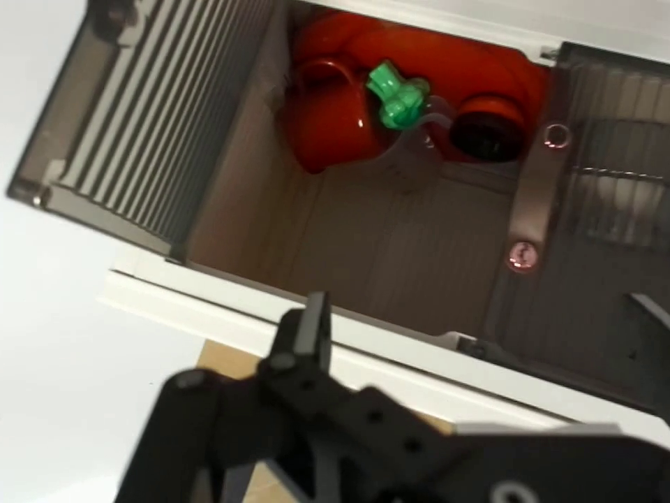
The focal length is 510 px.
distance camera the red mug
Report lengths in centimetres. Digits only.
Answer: 48
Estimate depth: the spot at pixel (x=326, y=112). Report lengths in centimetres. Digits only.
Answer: 47
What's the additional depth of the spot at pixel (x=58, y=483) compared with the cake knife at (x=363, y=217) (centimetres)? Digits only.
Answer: Not visible.
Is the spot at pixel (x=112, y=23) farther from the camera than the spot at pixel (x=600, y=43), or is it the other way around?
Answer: spot at pixel (x=600, y=43)
